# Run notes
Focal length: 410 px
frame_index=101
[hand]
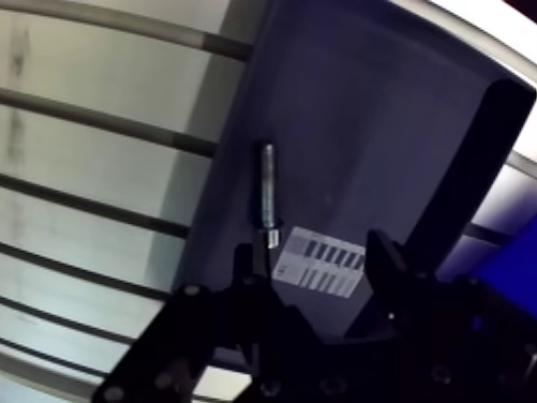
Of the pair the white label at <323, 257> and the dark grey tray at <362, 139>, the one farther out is the white label.
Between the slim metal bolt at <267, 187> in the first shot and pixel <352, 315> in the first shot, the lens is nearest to the slim metal bolt at <267, 187> in the first shot.
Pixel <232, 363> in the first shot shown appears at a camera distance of 27cm.
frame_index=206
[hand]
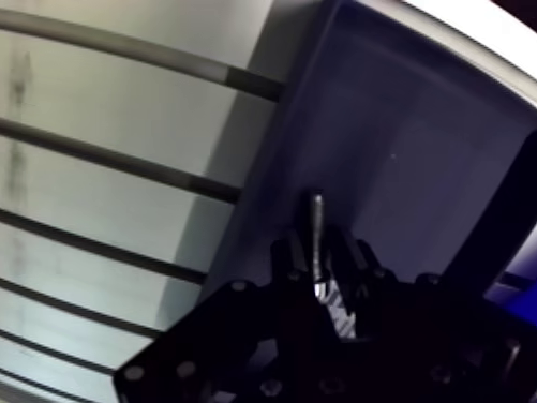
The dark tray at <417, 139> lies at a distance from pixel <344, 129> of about 3cm.
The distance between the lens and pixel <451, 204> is 18cm.
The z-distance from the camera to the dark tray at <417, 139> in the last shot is 16cm.
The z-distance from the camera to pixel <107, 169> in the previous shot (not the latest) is 20cm.
